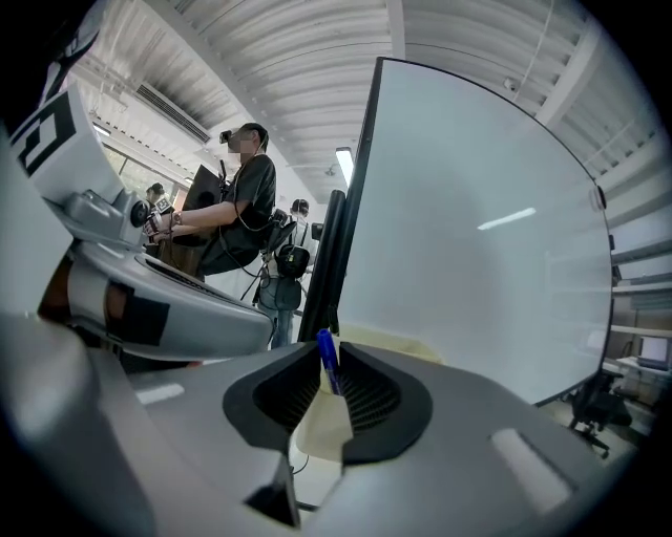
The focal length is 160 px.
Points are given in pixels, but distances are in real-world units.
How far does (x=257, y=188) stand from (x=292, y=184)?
262.8cm

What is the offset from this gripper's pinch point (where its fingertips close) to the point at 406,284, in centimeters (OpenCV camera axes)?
(10.0, -2.8, 8.5)

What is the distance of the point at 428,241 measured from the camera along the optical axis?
194 millimetres

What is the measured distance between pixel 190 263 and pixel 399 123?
1897 mm

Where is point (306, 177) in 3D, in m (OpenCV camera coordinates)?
(-0.538, -1.664, 2.749)

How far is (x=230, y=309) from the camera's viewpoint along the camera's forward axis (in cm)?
7.5

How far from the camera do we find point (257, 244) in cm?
67.3

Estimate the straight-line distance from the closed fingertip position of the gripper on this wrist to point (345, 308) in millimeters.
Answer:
91

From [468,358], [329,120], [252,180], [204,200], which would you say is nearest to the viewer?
[468,358]

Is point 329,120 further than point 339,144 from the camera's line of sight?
No

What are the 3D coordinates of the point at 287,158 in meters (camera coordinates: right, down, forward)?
(-0.764, -1.726, 2.221)

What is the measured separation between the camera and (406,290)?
19.1 centimetres

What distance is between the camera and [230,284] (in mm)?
632

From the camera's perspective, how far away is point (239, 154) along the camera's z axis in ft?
1.999

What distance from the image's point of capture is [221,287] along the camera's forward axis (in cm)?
61.6

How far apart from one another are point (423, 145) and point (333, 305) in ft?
0.981

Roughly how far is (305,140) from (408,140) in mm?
2448

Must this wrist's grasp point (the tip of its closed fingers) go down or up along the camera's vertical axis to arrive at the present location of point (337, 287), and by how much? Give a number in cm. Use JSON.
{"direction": "up", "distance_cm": 2.5}

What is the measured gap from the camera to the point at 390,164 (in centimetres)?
21.2

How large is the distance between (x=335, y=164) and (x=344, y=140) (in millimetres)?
368

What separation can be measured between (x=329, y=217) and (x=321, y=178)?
2984 mm

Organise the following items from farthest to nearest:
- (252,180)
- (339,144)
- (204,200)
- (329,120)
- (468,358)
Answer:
(339,144) → (329,120) → (204,200) → (252,180) → (468,358)

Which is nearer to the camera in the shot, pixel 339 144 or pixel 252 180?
pixel 252 180

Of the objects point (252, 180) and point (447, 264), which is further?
point (252, 180)

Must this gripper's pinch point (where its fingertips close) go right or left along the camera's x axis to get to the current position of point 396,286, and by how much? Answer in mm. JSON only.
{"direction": "right", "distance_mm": 86}

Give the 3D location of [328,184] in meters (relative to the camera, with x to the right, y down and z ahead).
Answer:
(-0.125, -1.591, 2.883)

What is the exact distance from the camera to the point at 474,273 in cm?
18.2
